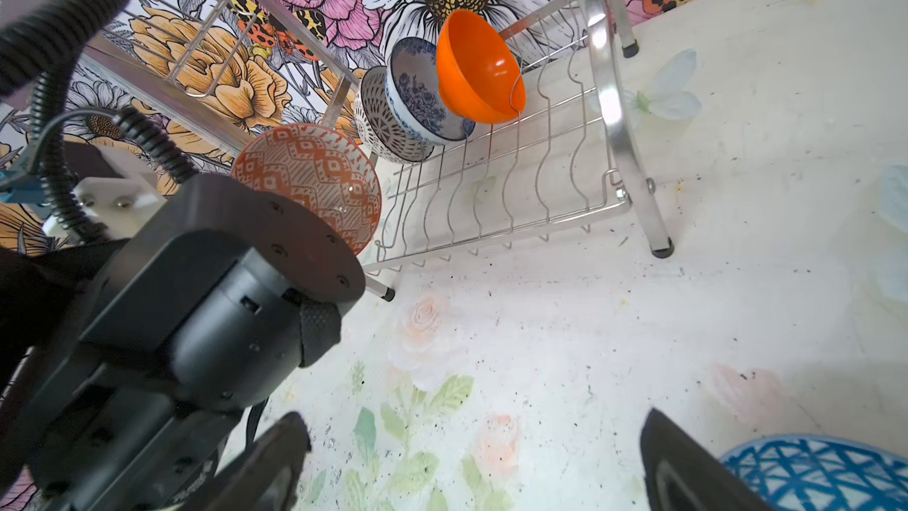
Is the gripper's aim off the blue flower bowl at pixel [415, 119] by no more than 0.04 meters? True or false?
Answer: false
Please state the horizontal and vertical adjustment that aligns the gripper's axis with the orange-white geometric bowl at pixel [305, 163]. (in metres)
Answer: That's 0.148 meters to the left and 0.005 meters up.
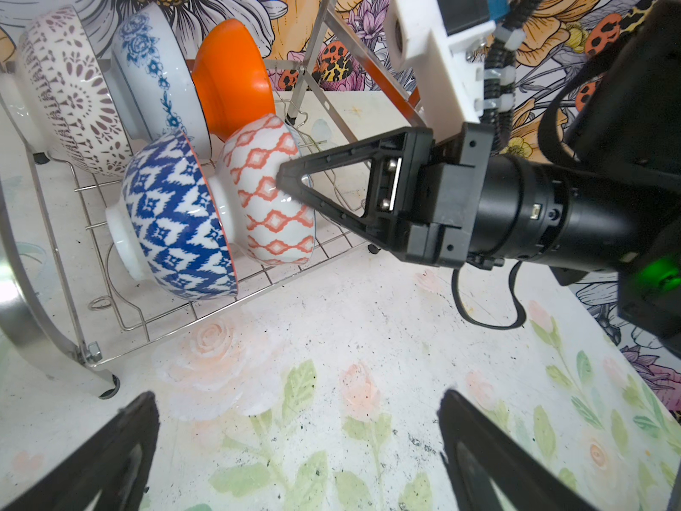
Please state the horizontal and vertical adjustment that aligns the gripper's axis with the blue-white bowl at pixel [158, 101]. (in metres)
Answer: That's 0.102 meters to the left and 0.082 meters up.
